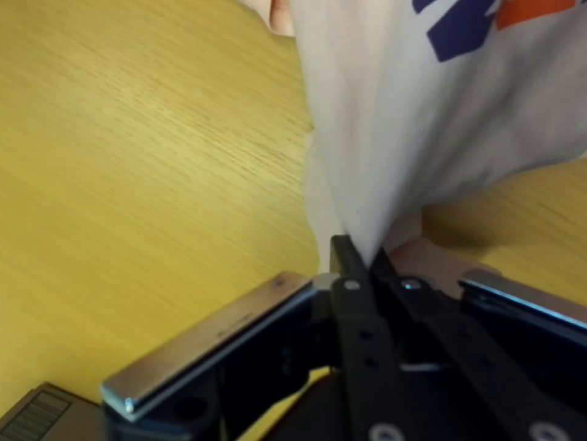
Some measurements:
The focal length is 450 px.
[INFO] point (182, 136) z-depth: 0.303 meters
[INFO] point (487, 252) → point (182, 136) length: 0.209 meters
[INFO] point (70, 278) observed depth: 0.393 meters
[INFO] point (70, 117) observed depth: 0.325 meters
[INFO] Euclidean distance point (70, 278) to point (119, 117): 0.166 meters
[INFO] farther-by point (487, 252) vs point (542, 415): 0.199 meters
